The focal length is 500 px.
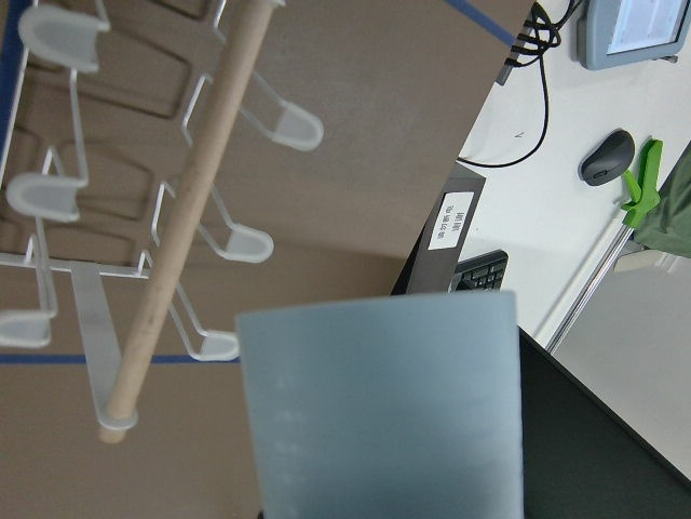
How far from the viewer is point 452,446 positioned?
10.4cm

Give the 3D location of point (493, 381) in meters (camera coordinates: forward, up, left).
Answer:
(0.108, -0.027, -0.032)

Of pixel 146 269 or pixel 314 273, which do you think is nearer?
pixel 146 269

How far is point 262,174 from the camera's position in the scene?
0.429 meters

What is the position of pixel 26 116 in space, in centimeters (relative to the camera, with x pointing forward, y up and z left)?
(32.1, 9.1, 20.7)

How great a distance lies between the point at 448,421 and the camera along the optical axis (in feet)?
0.336

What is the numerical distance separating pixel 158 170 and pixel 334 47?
0.560ft

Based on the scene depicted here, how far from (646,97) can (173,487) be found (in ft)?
2.984

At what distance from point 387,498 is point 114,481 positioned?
51.9cm

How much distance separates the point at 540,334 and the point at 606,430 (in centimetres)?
64.9

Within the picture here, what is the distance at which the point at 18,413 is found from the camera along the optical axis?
0.425m

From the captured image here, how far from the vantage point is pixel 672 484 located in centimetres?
38.5

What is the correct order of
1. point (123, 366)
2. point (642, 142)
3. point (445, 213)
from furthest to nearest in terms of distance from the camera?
point (642, 142) > point (445, 213) > point (123, 366)

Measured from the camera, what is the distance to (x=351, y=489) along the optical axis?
0.103 metres

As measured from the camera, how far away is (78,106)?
13.12 inches

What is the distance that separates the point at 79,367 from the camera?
0.432 m

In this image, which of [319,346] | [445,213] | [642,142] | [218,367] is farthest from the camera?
[642,142]

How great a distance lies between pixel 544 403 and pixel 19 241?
1.564 feet

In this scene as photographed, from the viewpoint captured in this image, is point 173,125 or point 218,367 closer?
point 173,125

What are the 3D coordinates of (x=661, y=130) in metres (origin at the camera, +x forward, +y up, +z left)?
(0.901, 0.231, -0.569)

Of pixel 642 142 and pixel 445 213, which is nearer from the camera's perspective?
pixel 445 213

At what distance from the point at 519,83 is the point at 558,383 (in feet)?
1.320

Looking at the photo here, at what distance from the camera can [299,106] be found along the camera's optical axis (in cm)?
41.5
